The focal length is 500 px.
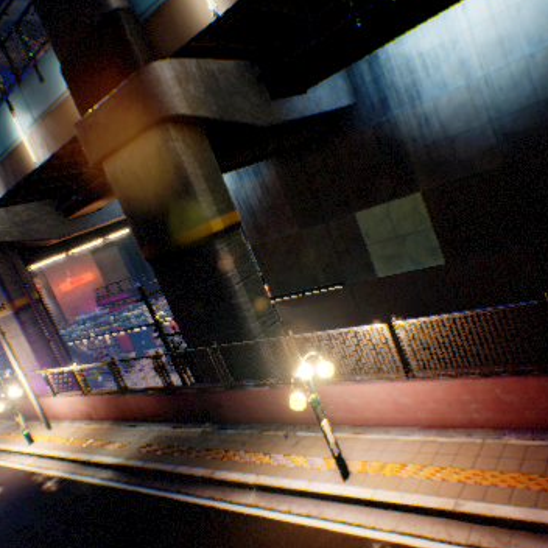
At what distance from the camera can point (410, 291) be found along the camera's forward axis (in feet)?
70.0

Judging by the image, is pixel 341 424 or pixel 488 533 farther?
pixel 341 424

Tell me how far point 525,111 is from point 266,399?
1262 centimetres

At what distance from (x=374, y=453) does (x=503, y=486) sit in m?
2.48

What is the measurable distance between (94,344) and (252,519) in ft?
164

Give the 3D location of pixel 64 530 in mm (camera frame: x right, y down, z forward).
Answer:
(-4991, 6089, 11376)

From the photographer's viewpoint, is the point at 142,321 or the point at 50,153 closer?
the point at 50,153

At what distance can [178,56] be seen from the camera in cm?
1377

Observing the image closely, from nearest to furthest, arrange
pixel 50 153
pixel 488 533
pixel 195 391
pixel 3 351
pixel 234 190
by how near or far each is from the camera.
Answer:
pixel 488 533 → pixel 195 391 → pixel 50 153 → pixel 234 190 → pixel 3 351

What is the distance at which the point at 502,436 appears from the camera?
27.9 feet

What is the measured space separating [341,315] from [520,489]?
16606mm

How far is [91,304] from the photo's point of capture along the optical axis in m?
58.3

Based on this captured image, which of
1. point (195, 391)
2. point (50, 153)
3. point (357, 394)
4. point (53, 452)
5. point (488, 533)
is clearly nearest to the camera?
point (488, 533)

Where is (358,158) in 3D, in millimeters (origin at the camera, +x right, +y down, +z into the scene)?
(3347, -4638, 20477)

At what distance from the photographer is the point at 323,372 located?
8.67 meters

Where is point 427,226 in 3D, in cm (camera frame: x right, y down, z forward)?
(592, -181, 1991)

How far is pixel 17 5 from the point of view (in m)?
35.2

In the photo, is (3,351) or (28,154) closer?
(28,154)

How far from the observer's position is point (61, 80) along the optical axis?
50.8 feet

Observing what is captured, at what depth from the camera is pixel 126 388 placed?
15.8 m

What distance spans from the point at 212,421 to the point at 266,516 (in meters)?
4.67

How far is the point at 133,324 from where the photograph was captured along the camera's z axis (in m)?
53.4

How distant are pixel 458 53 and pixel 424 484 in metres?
14.5
